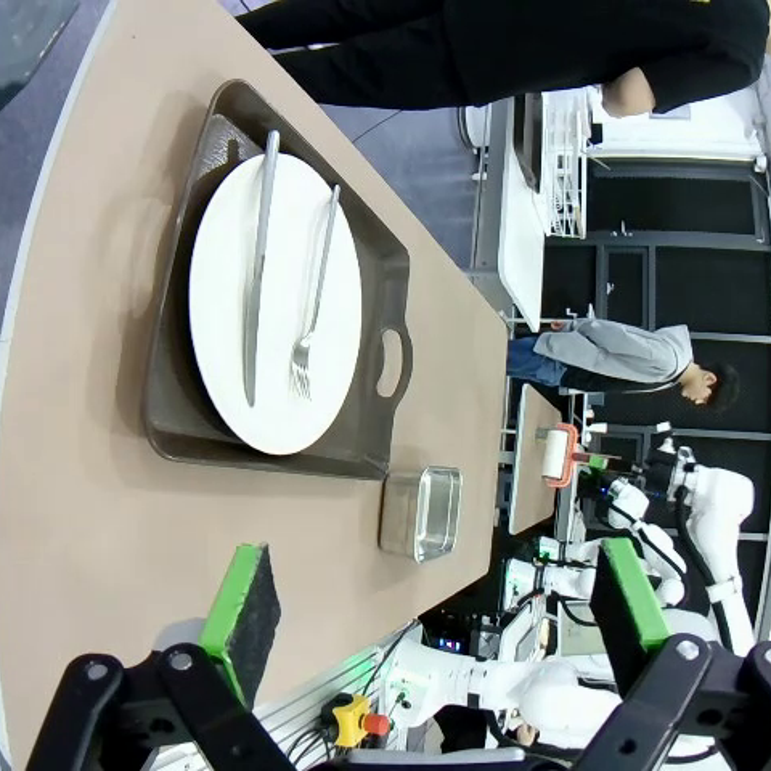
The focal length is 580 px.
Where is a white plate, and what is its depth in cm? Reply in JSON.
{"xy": [285, 424], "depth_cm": 49.4}
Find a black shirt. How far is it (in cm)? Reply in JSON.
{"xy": [697, 48], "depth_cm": 89.4}
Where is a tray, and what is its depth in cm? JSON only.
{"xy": [183, 426], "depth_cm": 39.9}
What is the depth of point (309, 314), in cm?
52.3
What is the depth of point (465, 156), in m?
3.288
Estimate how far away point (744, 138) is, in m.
3.850
